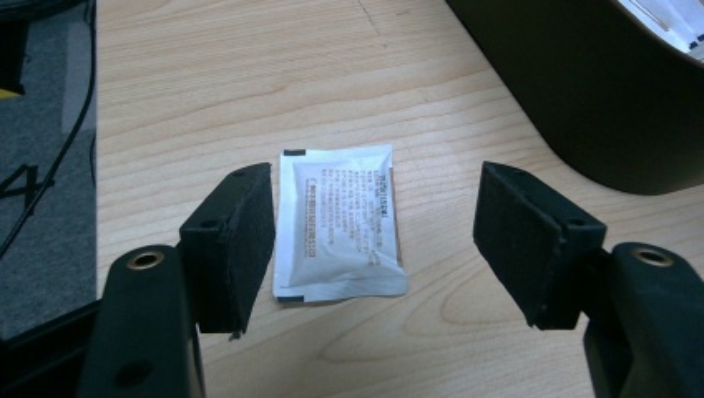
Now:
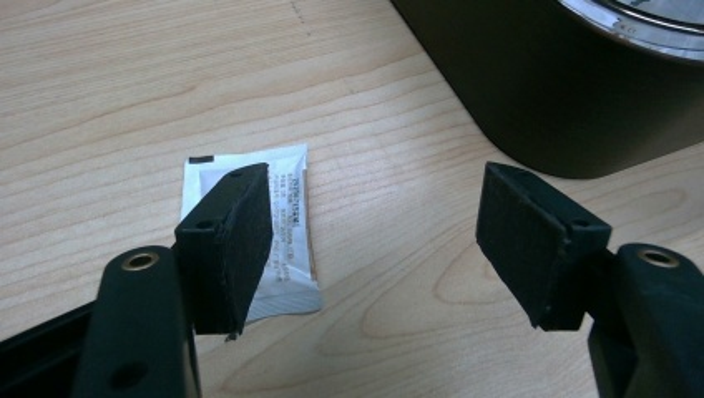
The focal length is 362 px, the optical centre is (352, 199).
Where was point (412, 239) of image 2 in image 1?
hidden
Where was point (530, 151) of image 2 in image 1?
[597, 165]
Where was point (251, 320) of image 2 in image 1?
[343, 299]
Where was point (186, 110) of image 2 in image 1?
[278, 108]
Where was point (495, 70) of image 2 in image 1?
[570, 88]
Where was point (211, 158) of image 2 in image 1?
[303, 152]
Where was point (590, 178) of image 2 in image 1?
[653, 194]
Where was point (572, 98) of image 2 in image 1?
[648, 117]
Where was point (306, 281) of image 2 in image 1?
[394, 267]
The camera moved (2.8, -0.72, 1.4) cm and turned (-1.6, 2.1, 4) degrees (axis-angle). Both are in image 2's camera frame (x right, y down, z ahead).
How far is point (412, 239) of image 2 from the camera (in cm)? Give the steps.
Match in image 1: hidden, so can't triangulate
Estimated depth: about 13.9 cm
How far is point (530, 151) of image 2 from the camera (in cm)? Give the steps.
Match in image 1: (597, 165)
Lens distortion: small
Corrected for the turn = (597, 165) rotated by (1.6, -2.1, -4) degrees = (576, 139)
Shift in x = 576 - 530 = 46 px
Pixels from centre = 576 - 352 = 224 px
Depth = (focal length * move right - pixels from centre * move ahead) / shift = (362 * 2.8 - 224 * 1.4) / 46 = (1013.6 - 313.6) / 46 = 700 / 46 = 15.2 cm
